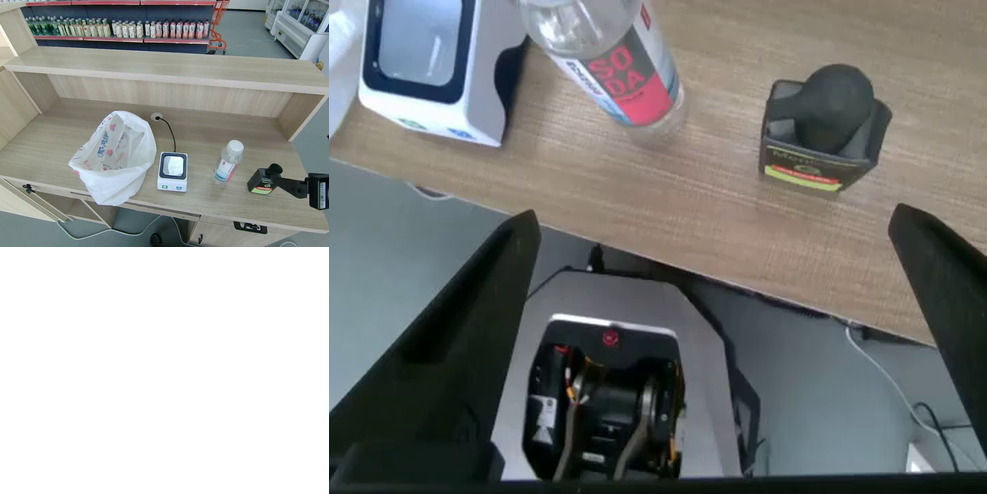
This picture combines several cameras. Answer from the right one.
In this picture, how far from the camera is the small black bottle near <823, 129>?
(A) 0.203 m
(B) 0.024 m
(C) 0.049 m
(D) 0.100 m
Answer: A
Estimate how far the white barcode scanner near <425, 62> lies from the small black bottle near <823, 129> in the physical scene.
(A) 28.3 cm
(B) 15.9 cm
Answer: A
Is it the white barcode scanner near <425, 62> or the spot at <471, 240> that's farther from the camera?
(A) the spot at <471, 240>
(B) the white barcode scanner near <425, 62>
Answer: A
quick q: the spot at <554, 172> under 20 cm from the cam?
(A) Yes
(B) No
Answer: B
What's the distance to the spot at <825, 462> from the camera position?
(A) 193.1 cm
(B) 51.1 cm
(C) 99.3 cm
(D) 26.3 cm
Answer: C
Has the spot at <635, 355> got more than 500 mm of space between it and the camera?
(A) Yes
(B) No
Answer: A
